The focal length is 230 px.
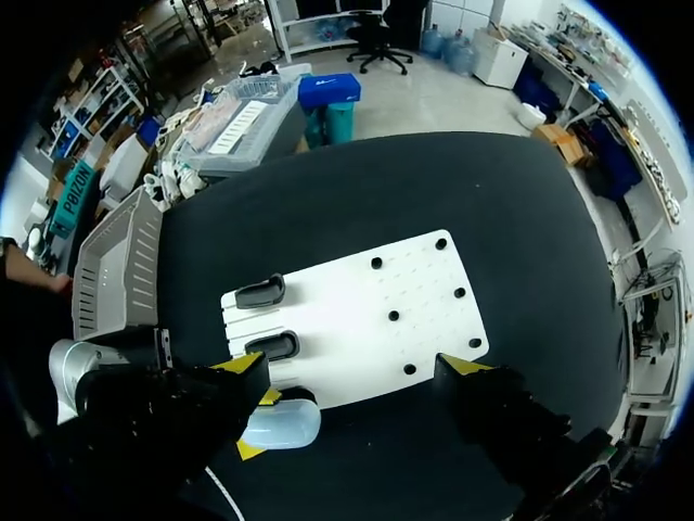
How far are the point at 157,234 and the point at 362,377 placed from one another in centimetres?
41.4

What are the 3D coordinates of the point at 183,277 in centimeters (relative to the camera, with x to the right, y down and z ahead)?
(-25.6, 0.7, 28.1)

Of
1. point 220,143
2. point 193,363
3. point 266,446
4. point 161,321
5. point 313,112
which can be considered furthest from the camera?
point 313,112

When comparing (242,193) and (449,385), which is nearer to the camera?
(449,385)

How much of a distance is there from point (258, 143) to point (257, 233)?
309 mm

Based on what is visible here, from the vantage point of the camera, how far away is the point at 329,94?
0.89 metres

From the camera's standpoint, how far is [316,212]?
0.946 feet

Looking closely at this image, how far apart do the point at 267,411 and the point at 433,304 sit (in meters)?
0.20

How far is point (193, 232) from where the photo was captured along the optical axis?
0.30 meters

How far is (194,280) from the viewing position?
0.913ft

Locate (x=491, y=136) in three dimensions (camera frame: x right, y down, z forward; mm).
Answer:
(264, -257, 315)

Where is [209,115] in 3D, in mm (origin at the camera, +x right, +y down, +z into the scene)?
(-487, -539, 533)

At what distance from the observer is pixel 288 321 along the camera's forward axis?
0.808 ft

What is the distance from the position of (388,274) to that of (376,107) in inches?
65.28

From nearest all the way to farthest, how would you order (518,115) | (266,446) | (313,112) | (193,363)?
(266,446) < (193,363) < (313,112) < (518,115)

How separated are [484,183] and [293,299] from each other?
1.034 ft

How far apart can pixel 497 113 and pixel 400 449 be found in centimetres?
231.2

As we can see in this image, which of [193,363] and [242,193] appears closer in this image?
[193,363]

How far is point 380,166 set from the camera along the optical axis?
30.2 cm

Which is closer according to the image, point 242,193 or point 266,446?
point 266,446

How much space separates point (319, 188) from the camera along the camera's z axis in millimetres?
298

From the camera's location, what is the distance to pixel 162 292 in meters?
0.28

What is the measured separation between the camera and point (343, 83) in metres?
0.87
